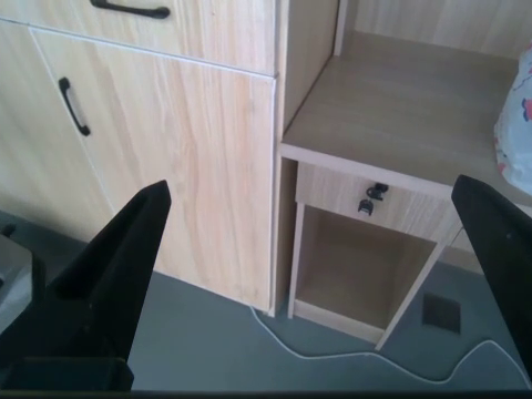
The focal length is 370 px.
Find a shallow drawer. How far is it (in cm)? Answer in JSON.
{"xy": [410, 212], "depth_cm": 61.9}
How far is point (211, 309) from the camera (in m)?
1.102
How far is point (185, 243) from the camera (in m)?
0.922
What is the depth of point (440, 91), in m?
0.701
